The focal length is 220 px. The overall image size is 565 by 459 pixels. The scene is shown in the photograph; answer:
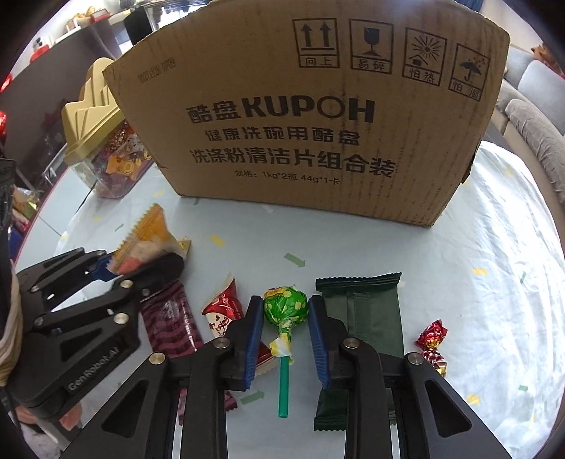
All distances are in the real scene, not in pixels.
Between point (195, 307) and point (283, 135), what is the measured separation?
0.122 m

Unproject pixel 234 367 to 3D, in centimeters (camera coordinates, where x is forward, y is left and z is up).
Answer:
(6.9, 1.9, -4.5)

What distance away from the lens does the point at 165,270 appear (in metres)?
0.123

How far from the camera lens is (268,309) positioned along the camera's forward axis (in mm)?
114

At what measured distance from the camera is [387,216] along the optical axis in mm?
142

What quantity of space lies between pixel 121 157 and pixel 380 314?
1.026 ft

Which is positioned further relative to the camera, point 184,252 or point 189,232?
point 189,232

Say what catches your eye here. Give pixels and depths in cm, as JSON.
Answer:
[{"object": "small red candy", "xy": [431, 339], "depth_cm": 9.3}, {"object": "red candy pack", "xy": [222, 307], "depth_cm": 11.7}, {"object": "dark green pack", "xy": [364, 311], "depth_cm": 11.1}, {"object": "green lollipop", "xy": [286, 305], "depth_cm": 11.0}, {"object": "maroon bar", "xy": [170, 321], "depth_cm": 12.6}]

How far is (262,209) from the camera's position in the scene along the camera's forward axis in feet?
0.562

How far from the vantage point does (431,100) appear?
0.061 metres

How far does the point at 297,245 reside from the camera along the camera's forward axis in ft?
0.494

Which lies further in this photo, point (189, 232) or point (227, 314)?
point (189, 232)

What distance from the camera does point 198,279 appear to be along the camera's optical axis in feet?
0.486

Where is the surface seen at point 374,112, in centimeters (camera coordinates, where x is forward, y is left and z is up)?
(7.9, -4.0, 5.9)

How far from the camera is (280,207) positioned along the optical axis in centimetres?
16.9

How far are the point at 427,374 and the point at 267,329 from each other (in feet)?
0.301

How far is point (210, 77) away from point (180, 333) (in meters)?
0.150
